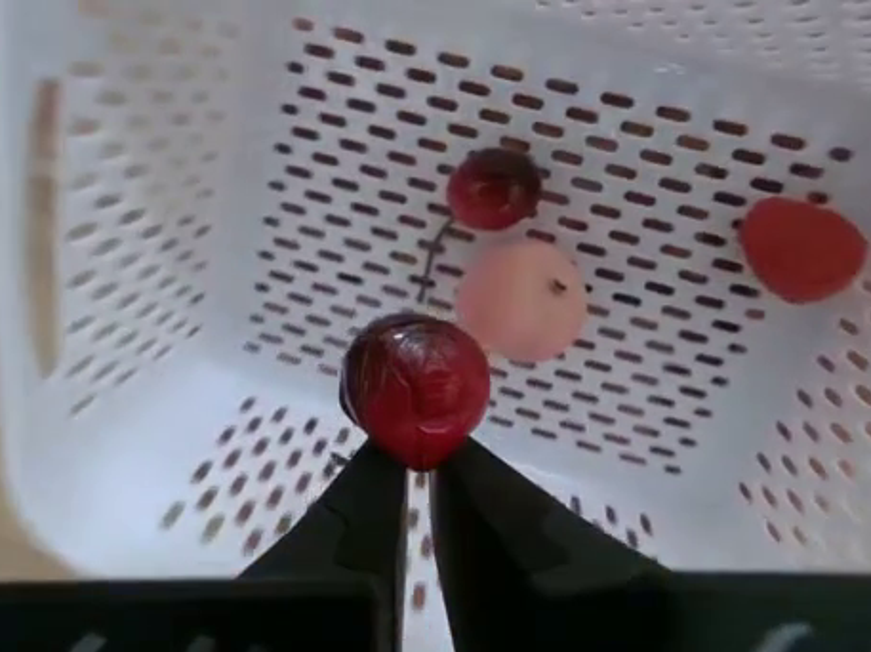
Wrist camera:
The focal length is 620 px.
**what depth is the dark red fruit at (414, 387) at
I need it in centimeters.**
9.3

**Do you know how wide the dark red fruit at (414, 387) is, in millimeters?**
24

